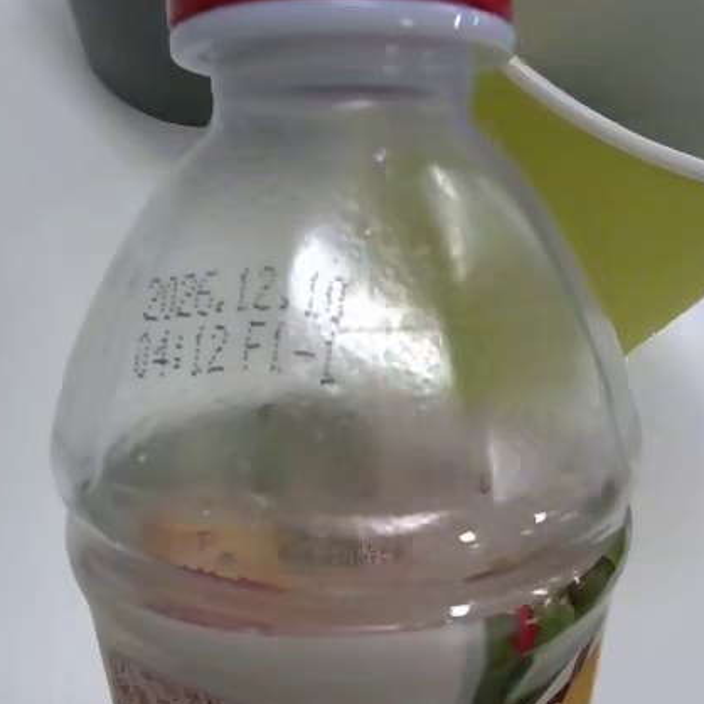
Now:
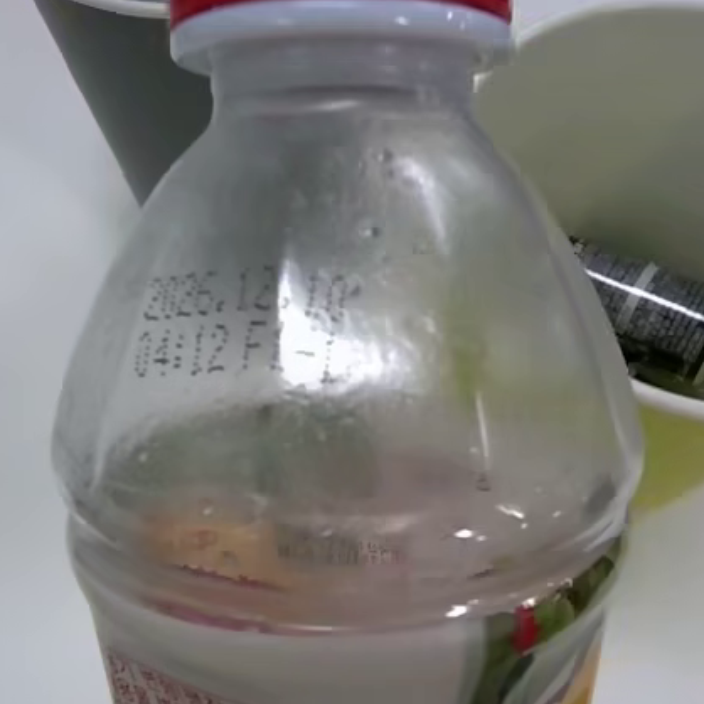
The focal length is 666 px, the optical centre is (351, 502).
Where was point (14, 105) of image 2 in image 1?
out of view
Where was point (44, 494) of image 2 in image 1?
out of view
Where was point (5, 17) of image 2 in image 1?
out of view
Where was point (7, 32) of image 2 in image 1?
out of view
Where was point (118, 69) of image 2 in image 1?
out of view
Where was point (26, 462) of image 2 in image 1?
out of view
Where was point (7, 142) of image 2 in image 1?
out of view
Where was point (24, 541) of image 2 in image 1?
out of view
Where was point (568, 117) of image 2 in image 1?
out of view
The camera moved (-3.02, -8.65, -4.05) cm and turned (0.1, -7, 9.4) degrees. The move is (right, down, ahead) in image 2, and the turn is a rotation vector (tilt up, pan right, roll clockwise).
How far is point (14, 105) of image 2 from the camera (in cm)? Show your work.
Same point in image 1: out of view, so can't triangulate
Depth by eye: about 56.3 cm
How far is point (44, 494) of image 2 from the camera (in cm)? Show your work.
Same point in image 1: out of view, so can't triangulate
Depth by eye: about 43.2 cm
